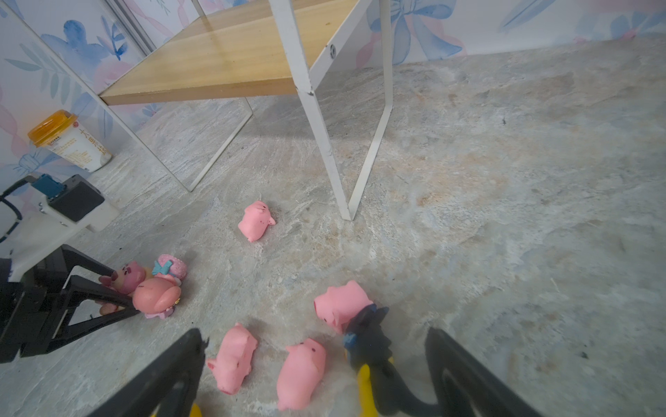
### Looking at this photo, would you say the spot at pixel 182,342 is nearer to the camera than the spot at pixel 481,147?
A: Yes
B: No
A

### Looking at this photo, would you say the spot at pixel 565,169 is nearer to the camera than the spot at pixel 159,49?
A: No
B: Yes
B

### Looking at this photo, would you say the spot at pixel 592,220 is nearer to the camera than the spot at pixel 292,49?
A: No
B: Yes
A

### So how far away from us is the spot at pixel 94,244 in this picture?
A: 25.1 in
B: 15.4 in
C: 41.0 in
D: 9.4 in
B

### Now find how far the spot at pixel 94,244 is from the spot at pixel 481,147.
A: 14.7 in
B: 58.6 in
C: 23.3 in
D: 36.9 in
C

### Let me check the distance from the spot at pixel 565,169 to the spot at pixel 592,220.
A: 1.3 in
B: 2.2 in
B

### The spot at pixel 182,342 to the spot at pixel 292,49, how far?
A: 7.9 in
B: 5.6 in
B

